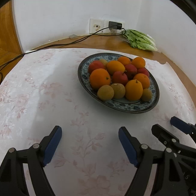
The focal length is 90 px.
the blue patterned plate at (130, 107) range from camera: 14 centimeters
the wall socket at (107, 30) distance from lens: 43 centimeters
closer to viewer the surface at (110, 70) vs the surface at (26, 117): the surface at (26, 117)
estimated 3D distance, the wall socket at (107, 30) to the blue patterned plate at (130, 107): 49 centimeters
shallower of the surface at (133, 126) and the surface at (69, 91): the surface at (133, 126)
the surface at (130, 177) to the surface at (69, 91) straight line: 17 centimeters
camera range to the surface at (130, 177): 9 centimeters
